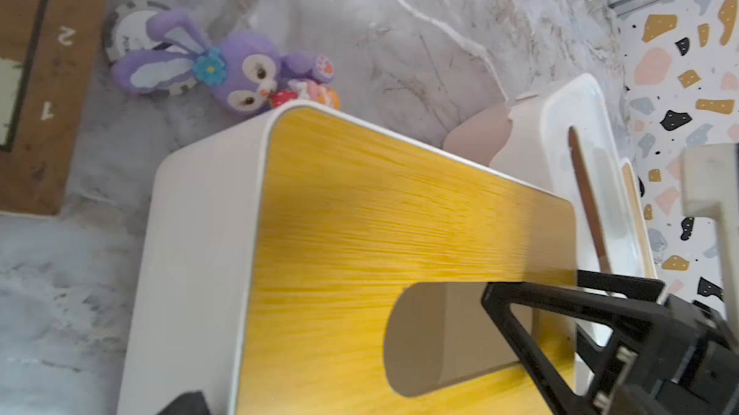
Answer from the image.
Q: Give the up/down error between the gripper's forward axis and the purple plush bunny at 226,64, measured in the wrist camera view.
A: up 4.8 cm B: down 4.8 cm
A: A
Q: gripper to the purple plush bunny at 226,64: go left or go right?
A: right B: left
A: B
